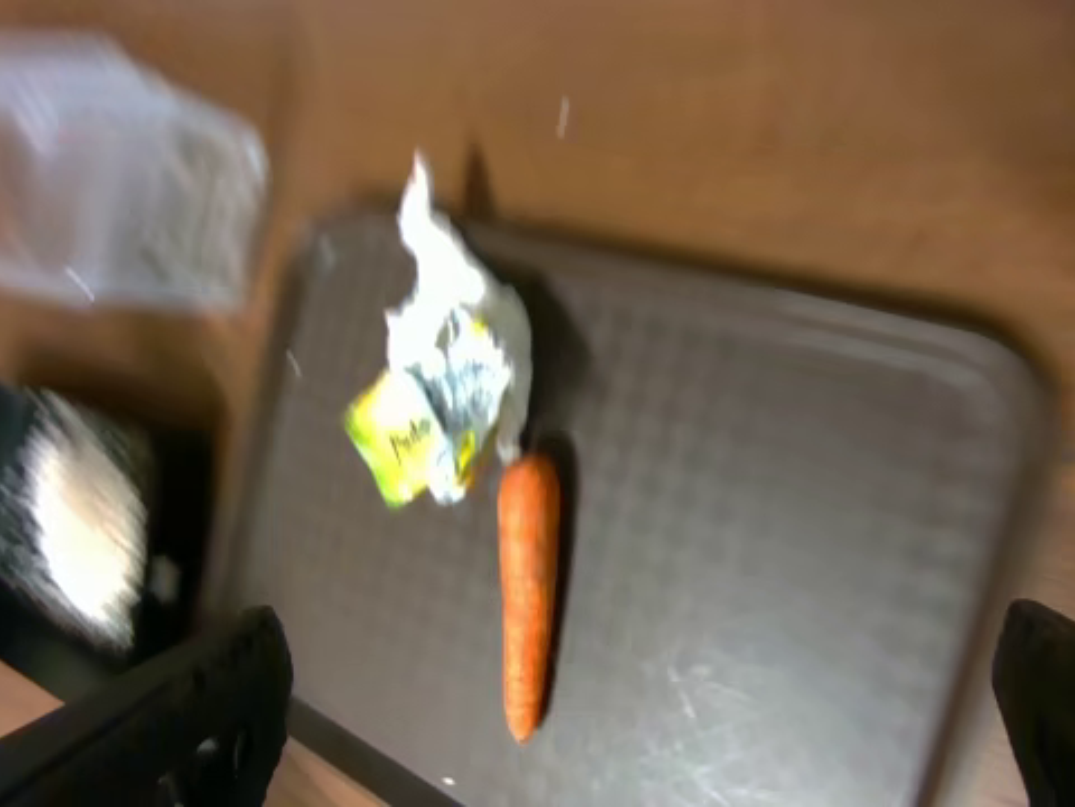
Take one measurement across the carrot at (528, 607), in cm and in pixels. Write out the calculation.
Physical size ~ 13.2 cm
Endpoints: (528, 456), (528, 736)
Size in the image = 736 - 456 = 280 px
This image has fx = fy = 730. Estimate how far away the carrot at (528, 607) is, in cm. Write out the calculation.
Distance = focal length * physical size / size in the image = 730 * 13.2 / 280 = 34.4 cm
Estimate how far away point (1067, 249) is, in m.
0.27
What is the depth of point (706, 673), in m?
0.32
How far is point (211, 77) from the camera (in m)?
0.48
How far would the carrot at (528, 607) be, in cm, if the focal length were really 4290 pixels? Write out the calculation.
Distance = focal length * physical size / size in the image = 4290 * 13.2 / 280 = 202.2 cm
